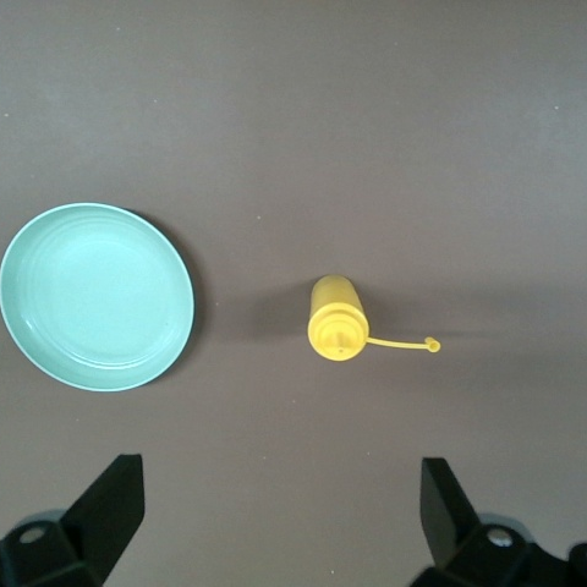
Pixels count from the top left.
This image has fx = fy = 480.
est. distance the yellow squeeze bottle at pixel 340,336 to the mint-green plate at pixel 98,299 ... 29.0 centimeters
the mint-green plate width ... 19.8 centimeters
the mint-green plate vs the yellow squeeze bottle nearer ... the yellow squeeze bottle
